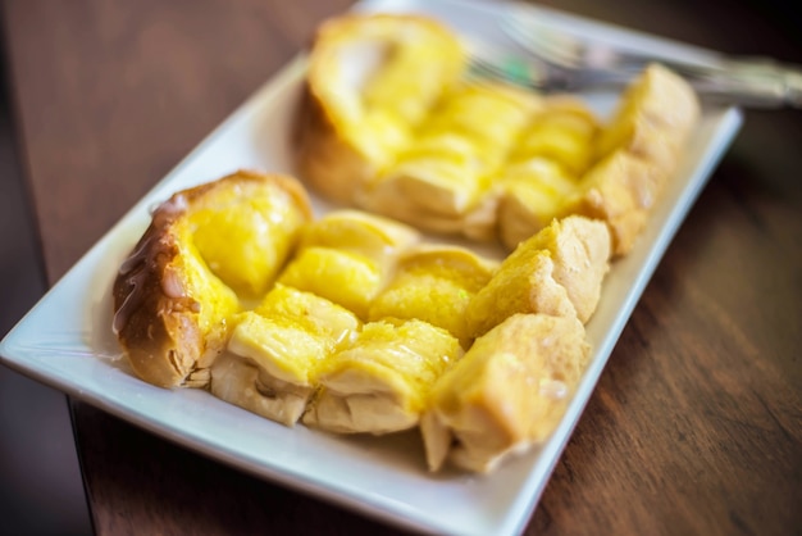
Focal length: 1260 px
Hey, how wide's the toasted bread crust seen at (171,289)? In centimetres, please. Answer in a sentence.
To grasp the toasted bread crust seen at (171,289), the gripper must open about 4.1 cm.
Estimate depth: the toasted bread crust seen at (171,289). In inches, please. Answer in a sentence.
Measured from the camera, the toasted bread crust seen at (171,289) is 17.7 in away.
